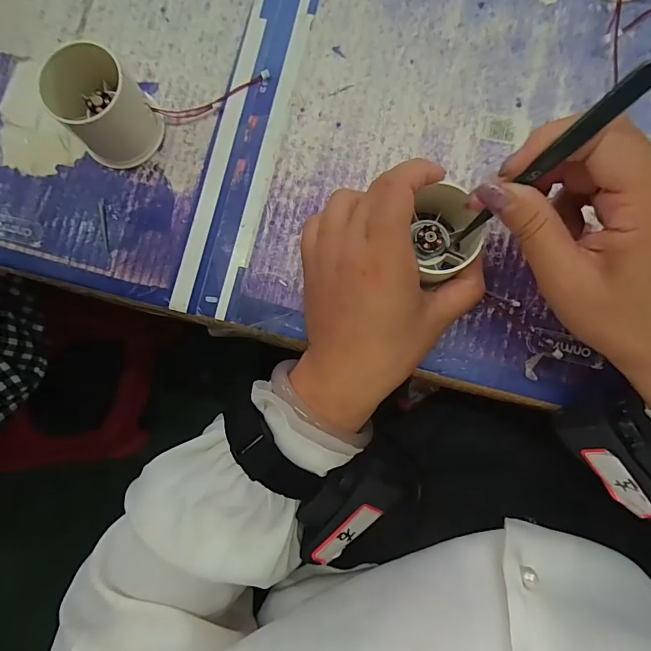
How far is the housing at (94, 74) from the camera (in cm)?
26.3
